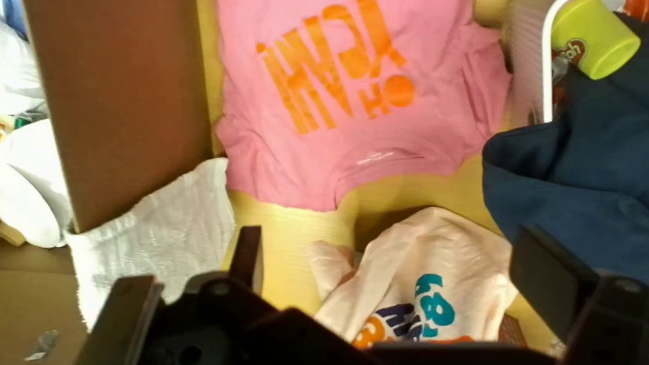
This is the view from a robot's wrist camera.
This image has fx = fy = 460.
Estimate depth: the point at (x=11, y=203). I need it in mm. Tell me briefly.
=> Roughly 592 mm from the viewpoint.
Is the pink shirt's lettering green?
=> No, it's orange.
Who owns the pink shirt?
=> Can't tell from the photo.
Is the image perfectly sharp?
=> No, the image looks somewhat soft and grainy.
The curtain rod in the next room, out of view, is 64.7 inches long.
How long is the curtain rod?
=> The curtain rod is 64.7 inches long.
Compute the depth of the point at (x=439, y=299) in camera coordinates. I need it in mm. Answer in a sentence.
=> The camera is 448 mm from the point at (x=439, y=299).
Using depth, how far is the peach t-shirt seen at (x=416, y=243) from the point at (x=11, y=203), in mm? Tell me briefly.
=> Looks like 521 mm.
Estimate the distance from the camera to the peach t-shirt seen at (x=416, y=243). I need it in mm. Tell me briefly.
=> Maybe 505 mm.
